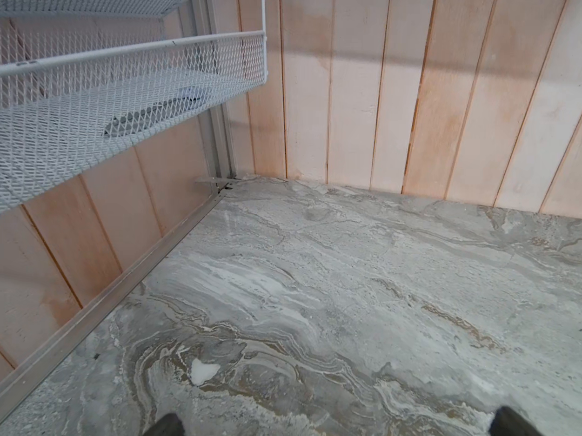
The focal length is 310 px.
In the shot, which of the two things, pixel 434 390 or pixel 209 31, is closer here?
pixel 434 390

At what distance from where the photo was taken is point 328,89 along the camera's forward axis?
0.448 metres

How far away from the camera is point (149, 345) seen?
250 mm

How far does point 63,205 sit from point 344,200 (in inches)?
11.72

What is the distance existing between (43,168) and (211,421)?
161mm

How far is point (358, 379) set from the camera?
211 mm

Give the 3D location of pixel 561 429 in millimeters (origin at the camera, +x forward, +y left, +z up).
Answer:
(169, -176, -128)

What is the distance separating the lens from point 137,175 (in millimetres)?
398

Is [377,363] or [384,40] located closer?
[377,363]

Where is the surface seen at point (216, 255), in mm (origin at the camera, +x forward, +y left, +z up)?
(337, 74, -38)

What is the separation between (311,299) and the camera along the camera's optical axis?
278 millimetres

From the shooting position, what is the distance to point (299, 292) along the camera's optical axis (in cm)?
28.6

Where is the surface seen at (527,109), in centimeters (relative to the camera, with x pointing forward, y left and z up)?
(37.4, -30.4, 13.1)

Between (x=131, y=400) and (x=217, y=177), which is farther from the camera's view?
(x=217, y=177)

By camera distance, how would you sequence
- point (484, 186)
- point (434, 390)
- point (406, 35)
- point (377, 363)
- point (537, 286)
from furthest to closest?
point (484, 186), point (406, 35), point (537, 286), point (377, 363), point (434, 390)

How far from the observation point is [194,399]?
21.1 cm

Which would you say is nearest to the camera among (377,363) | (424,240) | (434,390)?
(434,390)

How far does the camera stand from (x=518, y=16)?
34.5 centimetres

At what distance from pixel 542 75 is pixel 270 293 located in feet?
1.321

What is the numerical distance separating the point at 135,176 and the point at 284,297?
9.15 inches

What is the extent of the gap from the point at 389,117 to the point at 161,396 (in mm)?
397

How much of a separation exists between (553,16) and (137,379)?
0.524m

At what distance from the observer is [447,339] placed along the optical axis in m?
0.231
